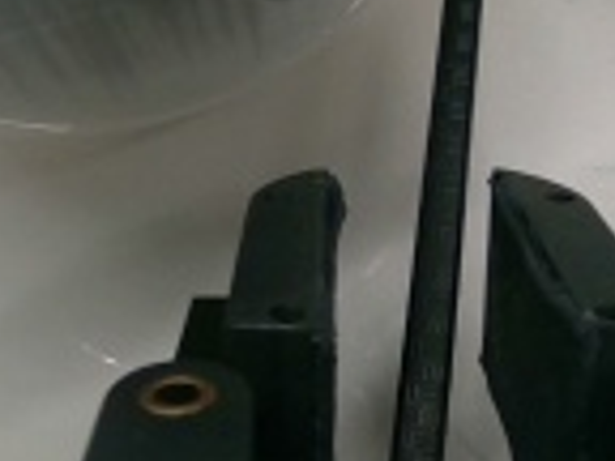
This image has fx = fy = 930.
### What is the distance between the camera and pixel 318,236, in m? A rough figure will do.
About 0.09 meters

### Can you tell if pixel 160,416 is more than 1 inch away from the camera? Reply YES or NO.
YES

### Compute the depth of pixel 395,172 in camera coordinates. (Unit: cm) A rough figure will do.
About 14 centimeters

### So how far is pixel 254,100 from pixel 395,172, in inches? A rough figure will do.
About 1 inch

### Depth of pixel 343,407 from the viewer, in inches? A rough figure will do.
About 5 inches

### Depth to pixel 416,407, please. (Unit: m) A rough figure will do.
About 0.09 meters

